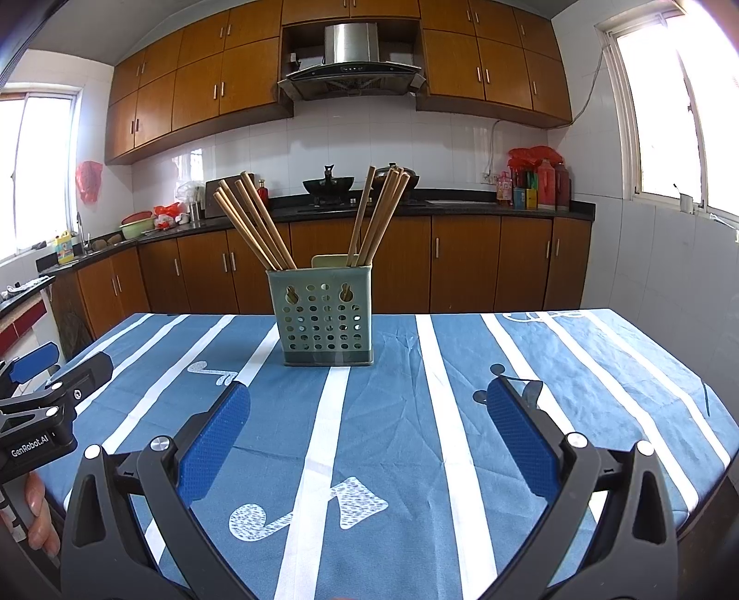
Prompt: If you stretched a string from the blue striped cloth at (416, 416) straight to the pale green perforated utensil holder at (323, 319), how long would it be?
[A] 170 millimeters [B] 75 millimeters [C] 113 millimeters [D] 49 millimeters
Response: A

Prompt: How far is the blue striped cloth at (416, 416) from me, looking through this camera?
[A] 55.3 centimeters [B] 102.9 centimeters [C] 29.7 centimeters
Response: C

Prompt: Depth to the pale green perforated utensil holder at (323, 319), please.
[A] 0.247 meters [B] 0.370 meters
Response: B

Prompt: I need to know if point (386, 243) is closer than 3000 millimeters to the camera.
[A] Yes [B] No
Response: A

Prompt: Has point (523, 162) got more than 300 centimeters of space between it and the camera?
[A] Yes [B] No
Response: B

